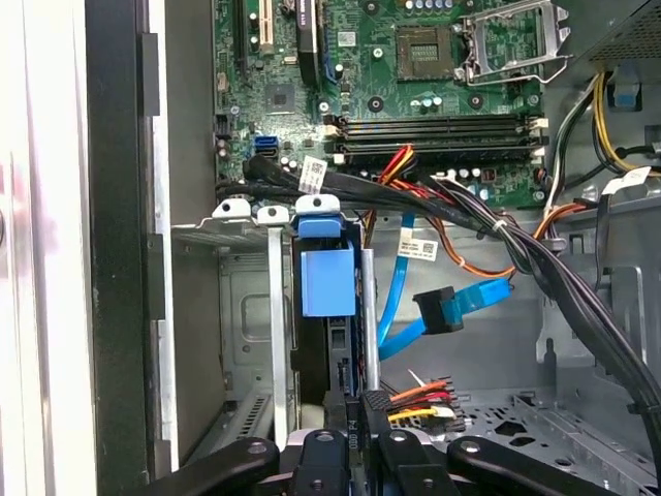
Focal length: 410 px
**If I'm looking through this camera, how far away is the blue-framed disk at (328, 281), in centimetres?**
It's about 16.2 centimeters away.

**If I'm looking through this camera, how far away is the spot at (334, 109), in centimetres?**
It's about 30.5 centimeters away.

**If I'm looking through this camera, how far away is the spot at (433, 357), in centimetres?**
It's about 31.7 centimeters away.

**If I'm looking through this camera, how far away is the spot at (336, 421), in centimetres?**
It's about 13.5 centimeters away.

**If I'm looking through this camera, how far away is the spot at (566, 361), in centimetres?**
It's about 25.9 centimeters away.

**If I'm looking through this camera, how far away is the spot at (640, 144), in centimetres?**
It's about 31.3 centimeters away.

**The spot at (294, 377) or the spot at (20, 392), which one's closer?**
I'd say the spot at (294, 377).

